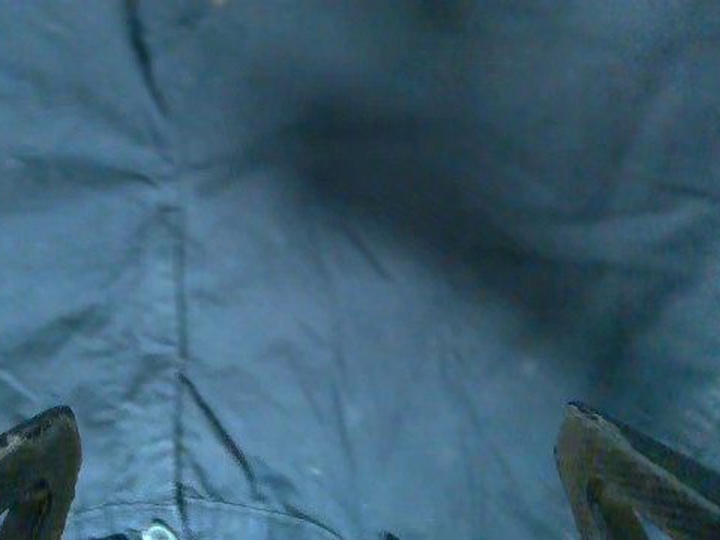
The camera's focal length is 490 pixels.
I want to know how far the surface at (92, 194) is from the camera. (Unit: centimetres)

24.4 cm.

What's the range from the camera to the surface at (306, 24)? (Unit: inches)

10.2 in.

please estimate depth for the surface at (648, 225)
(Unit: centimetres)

24.4 cm.

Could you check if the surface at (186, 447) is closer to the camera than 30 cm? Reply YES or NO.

YES.

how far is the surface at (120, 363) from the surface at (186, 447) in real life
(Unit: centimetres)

5.5 cm.

